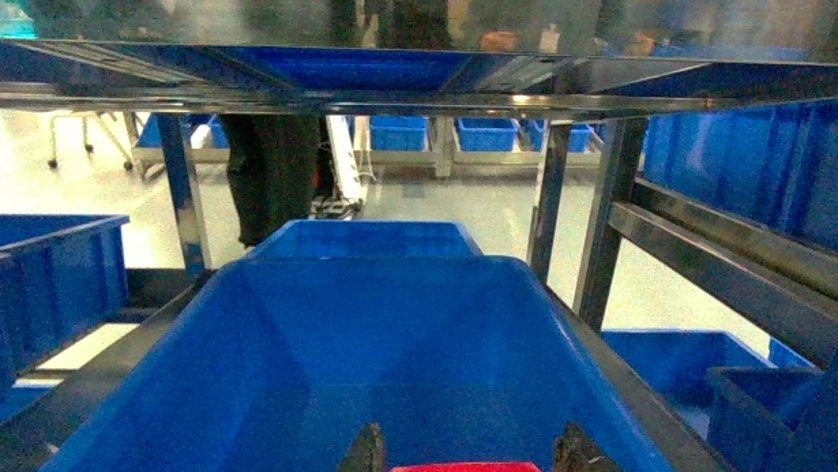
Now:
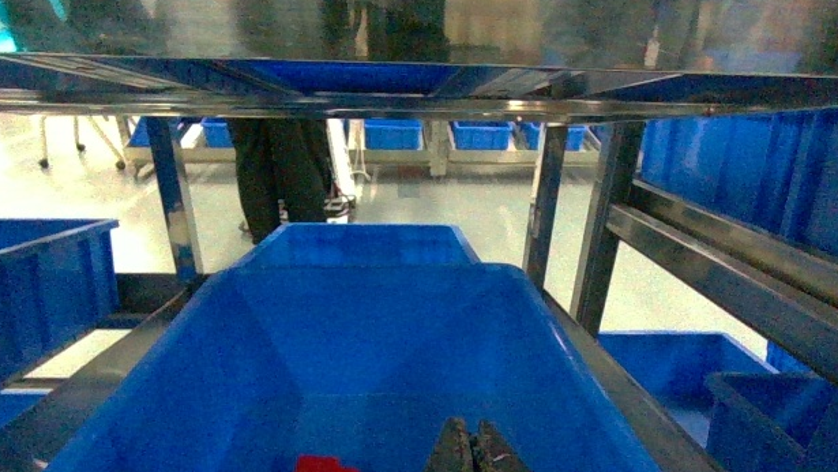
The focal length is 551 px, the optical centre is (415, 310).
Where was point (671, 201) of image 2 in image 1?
[673, 198]
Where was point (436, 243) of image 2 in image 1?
[440, 239]
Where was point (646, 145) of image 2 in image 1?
[648, 142]
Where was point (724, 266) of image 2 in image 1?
[725, 261]
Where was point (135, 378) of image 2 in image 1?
[151, 360]
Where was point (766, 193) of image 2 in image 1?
[765, 188]
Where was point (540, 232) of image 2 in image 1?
[543, 231]
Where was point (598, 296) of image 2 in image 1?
[601, 294]
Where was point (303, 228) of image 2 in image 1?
[309, 224]
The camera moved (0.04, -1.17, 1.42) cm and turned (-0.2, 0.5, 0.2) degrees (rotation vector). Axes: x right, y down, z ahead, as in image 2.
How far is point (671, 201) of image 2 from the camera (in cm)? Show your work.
Match in image 1: (673, 198)
Lens distortion: small
Without the rotation = (673, 198) rotated by (0.2, -0.5, -0.2) degrees = (667, 196)
Parallax in y = 196 - 201 = -5 px, too small to triangulate
Estimated depth ≈ 82.1 cm
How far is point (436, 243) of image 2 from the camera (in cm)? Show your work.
Match in image 1: (440, 239)
Lens distortion: small
Without the rotation = (440, 239) rotated by (0.2, -0.5, -0.2) degrees = (435, 237)
Parallax in y = 237 - 243 = -6 px, too small to triangulate
Estimated depth ≈ 100.8 cm
